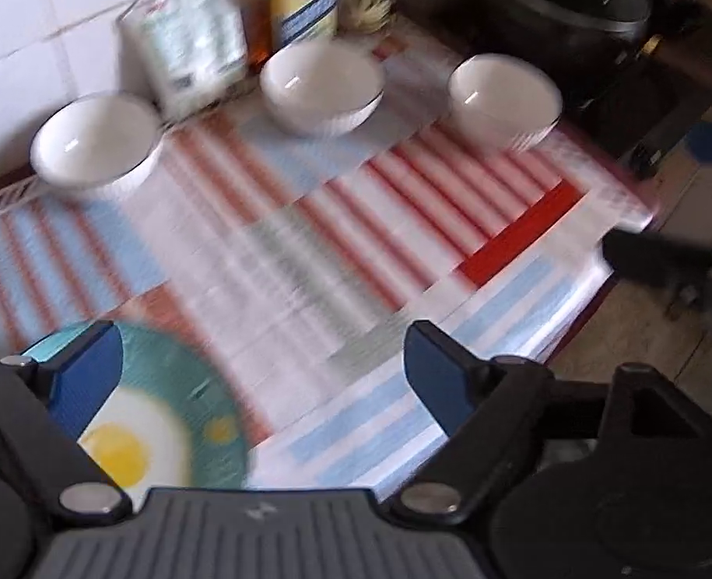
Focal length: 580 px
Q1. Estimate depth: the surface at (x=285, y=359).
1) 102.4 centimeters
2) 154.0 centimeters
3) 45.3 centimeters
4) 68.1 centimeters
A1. 3

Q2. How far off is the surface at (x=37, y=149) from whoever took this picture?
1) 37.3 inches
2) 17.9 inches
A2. 2

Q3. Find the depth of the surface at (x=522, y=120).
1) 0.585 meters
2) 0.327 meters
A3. 1

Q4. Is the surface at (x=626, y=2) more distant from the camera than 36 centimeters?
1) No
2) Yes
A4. 2

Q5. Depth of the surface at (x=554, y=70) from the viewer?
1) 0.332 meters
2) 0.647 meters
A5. 2

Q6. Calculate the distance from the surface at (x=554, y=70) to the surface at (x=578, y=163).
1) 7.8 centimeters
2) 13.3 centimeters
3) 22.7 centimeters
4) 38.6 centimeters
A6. 2

